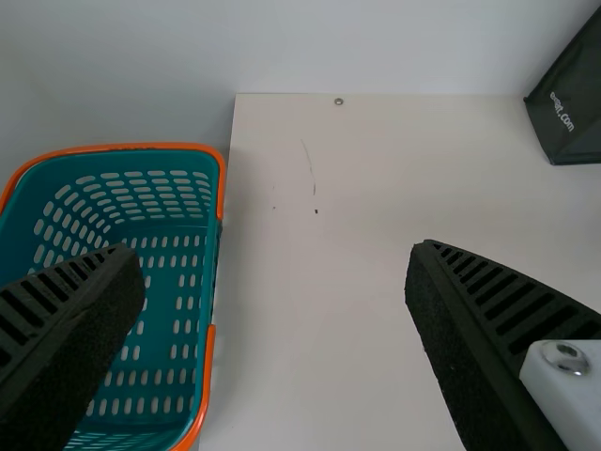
A string stretched from the spot at pixel (135, 232) to the teal basket seen at (178, 310) would measure 17.8 cm.
The distance from the camera to the teal basket seen at (178, 310) is 60.6 cm.
The actual distance between the spot at pixel (380, 62) and the spot at pixel (597, 269) is close to 42.2 cm.
Of the spot at pixel (135, 232) and the spot at pixel (130, 147), the more remote from the camera is the spot at pixel (135, 232).
Seen from the camera, the spot at pixel (347, 187) lies at a depth of 54.1 cm.
Looking through the camera, the spot at pixel (597, 269) is about 48.0 cm away.
